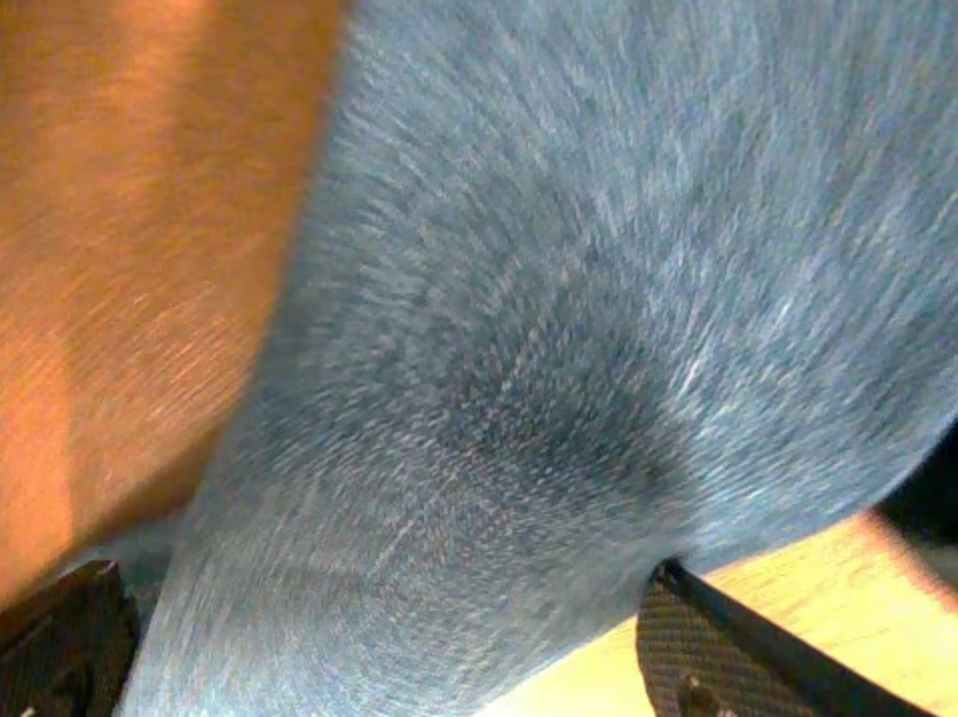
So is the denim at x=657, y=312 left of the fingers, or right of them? right
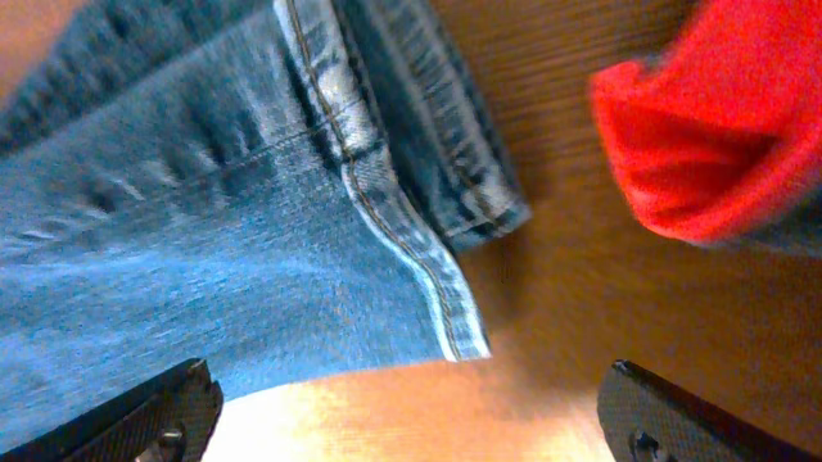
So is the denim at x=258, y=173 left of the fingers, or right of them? left
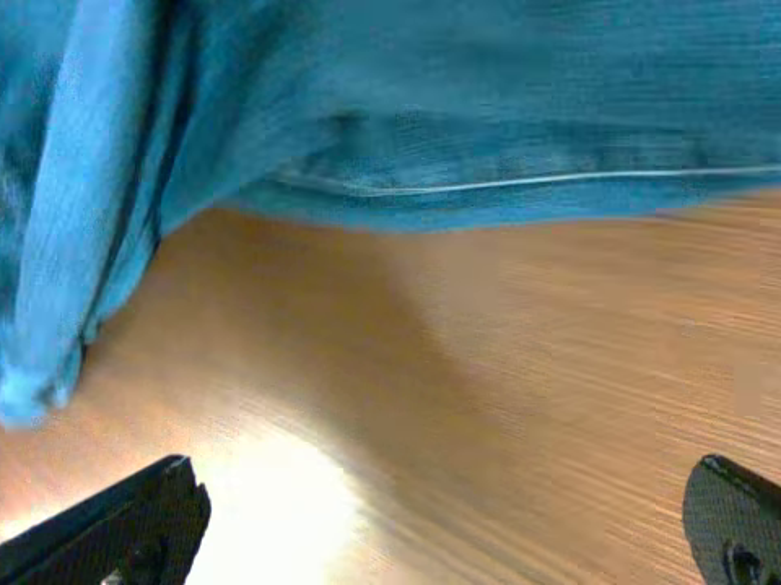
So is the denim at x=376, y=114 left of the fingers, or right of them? left
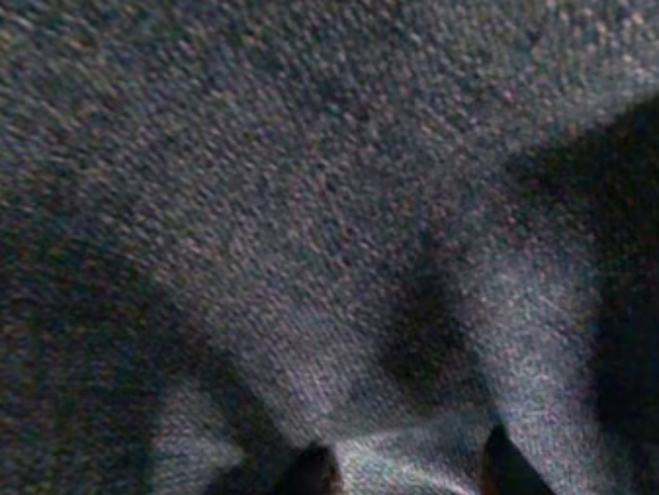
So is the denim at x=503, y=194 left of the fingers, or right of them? right
